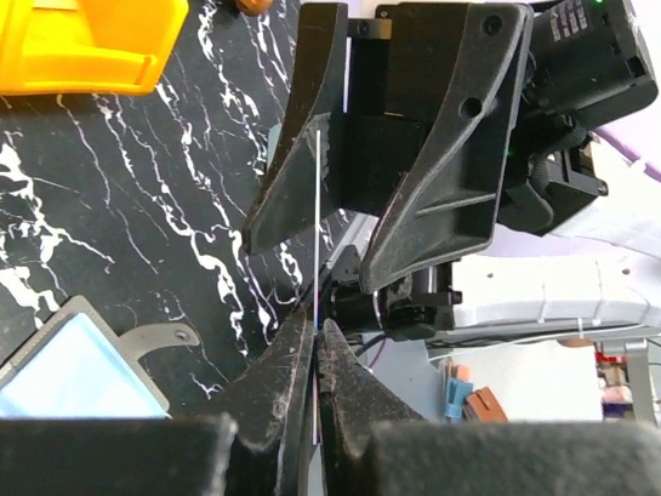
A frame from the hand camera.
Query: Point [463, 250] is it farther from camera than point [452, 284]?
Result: No
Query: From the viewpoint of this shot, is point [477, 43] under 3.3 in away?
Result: No
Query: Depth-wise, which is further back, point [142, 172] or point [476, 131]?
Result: point [142, 172]
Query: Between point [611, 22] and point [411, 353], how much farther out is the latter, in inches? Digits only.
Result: 22.6
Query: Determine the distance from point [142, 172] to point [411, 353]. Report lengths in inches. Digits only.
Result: 22.2
